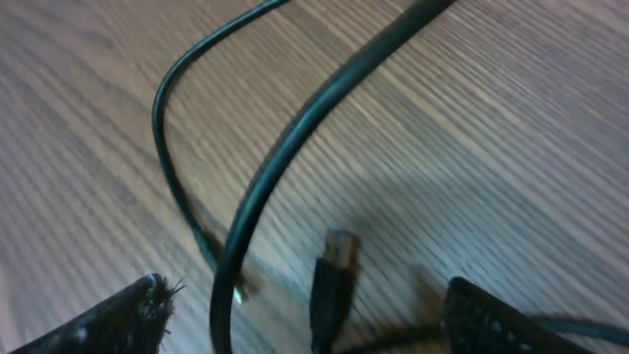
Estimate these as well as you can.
Prompt: Tell me: the spot at pixel (466,306) or the spot at pixel (300,309), which is nearer the camera?
[a] the spot at pixel (466,306)
[b] the spot at pixel (300,309)
Response: [a]

Prompt: Please report the distance between the lens and the spot at pixel (58,51).
[a] 4.9 inches
[b] 1.9 inches
[c] 7.8 inches
[d] 3.1 inches
Response: [c]

Prompt: How far is the spot at pixel (530,176) from where the picture was taken?
[a] 5.2 inches
[b] 7.3 inches
Response: [a]

Prompt: What depth would a depth sensor at the camera report for the spot at pixel (371,234)?
[a] 2.5 inches
[b] 5.5 inches
[c] 11.8 inches
Response: [b]

Prompt: How long would a straight line from the spot at pixel (607,89) to the spot at pixel (371,234) be?
[a] 2.5 inches
[b] 1.3 inches
[c] 8.7 inches
[d] 4.7 inches
Response: [d]

